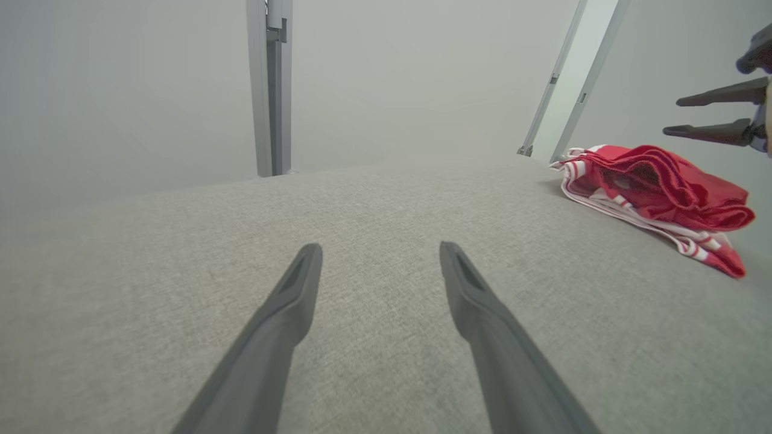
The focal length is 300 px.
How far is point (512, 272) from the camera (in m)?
0.184
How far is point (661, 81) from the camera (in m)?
0.774
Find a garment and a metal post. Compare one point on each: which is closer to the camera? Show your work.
Garment: at (657, 181), depth ≈ 27.6 cm
Metal post: at (274, 84), depth ≈ 51.3 cm
Compare the depths: 27.6 < 51.3
Closer to the camera: garment
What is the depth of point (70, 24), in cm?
31.7
